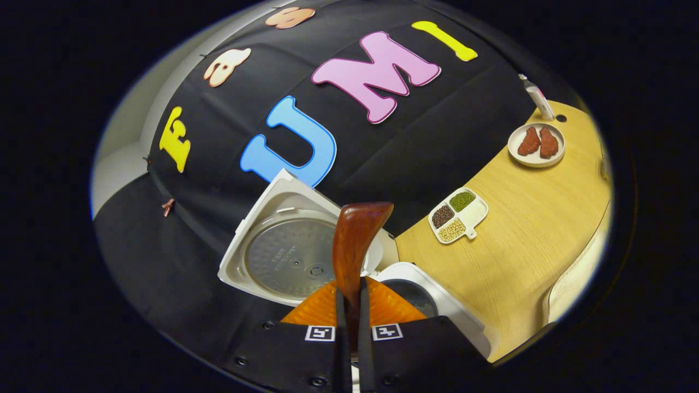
1. Taking 500 millimeters as the threshold, is the spot at pixel (x=286, y=216) beyond it from the camera?
no
2. what depth is the spot at pixel (x=485, y=186) at
382 millimeters
3. Say the depth of the spot at pixel (x=470, y=112).
416 millimeters
4. How far back from the spot at pixel (x=227, y=279) is the spot at pixel (x=252, y=90) along the optical axis?
213 millimeters
5. depth of the spot at pixel (x=396, y=149)
514 millimeters
6. Check whether the distance from the camera to the spot at pixel (x=358, y=94) exceeds 600 millimeters.
no
7. Compute the norm of the vector from the spot at pixel (x=470, y=112) to the spot at pixel (x=396, y=149).
324 millimeters
